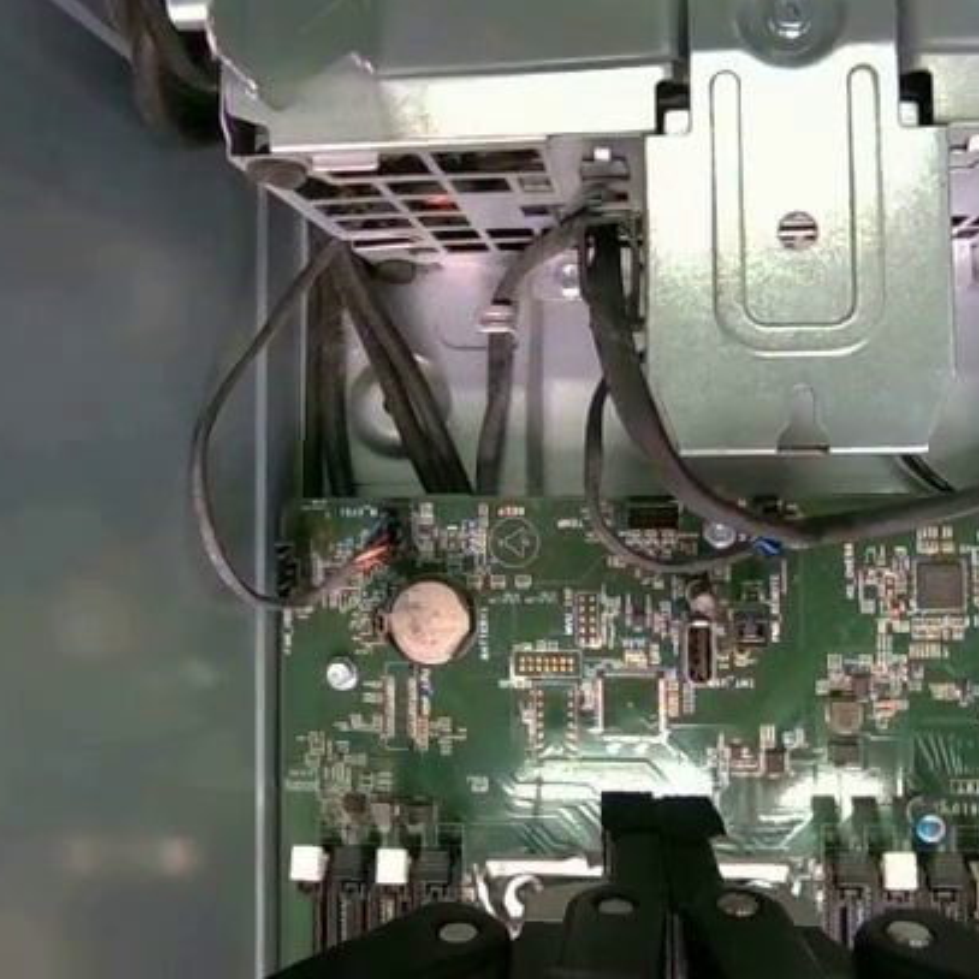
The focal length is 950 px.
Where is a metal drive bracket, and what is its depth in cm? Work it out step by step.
Location: (799, 251)
Endpoints: (648, 199), (949, 191)
Apparent size = √((949 − 648)² + (199 − 191)²) = 301 px
True size ≈ 4.8 cm
Depth = focal length × true size / apparent size = 950 × 4.8 / 301 = 15.1 cm
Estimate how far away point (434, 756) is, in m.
0.235
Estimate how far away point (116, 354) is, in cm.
17.4
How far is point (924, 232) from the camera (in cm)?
15.0
